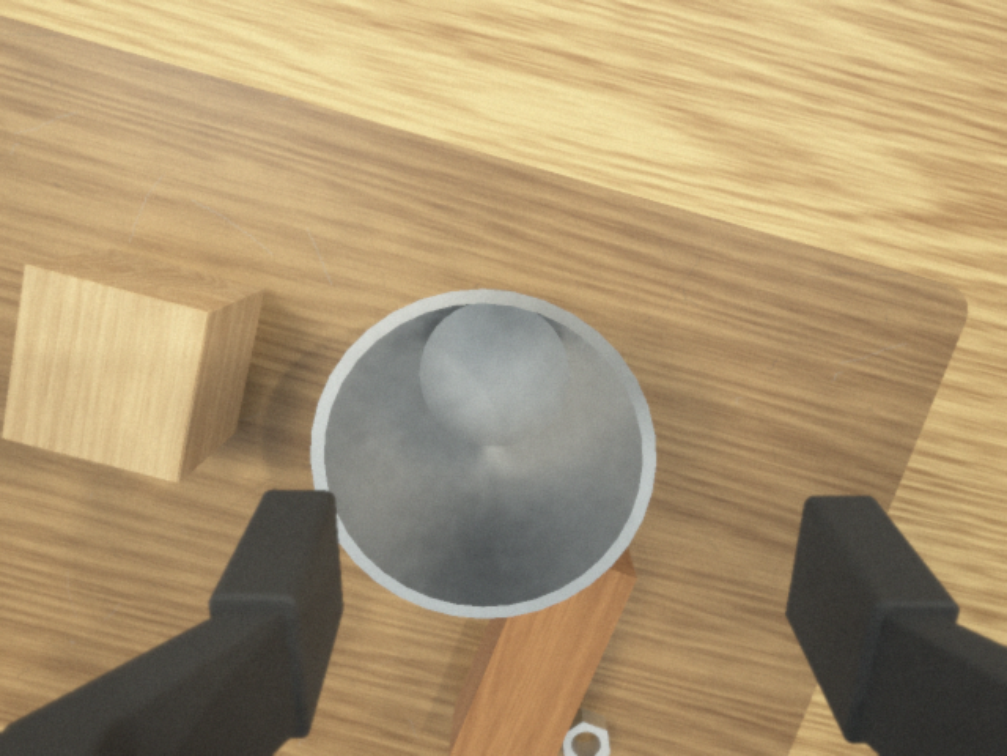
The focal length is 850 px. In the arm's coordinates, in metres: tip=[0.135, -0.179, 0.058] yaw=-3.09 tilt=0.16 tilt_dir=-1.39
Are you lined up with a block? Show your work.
Block: at (537, 671)
Where the gripper would land: (542, 351)
Error right in the picture ≈ 0.000 m
Error up in the picture ≈ -0.098 m
Picture right, in the arm's axes = (cos(yaw), sin(yaw)) = (cos(-3.09), sin(-3.09)) = (-0.999, -0.052)
Picture up, in the arm's axes = (-sin(yaw), cos(yaw)) = (0.052, -0.999)
Move = error right × picture right + error up × picture up = 0.000 × (-0.999, -0.052) + (-0.098) × (0.052, -0.999) = (-0.005, 0.098) m
Target = tip + move = (0.135, -0.179) + (-0.005, 0.098) = (0.130, -0.081) m
Distance to move = √((-0.005)² + 0.098²) = 0.098 m
Lined up (within 0.02 m)? 0.098 ≥ 0.02, so no
